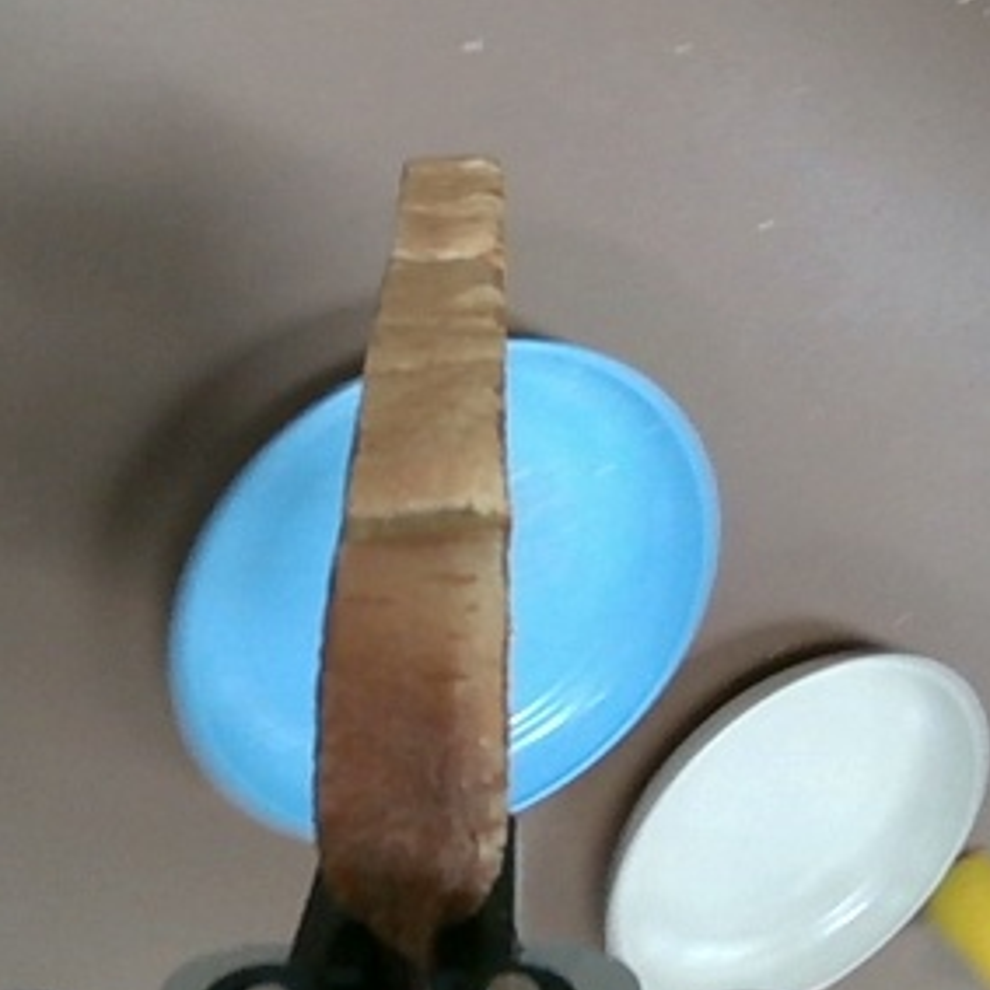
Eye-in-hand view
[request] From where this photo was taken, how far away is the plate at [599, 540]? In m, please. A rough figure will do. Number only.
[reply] 0.50
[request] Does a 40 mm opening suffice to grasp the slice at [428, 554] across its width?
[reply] yes
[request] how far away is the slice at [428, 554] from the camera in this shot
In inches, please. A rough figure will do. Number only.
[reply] 5
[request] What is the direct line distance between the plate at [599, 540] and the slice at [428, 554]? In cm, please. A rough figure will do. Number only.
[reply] 38
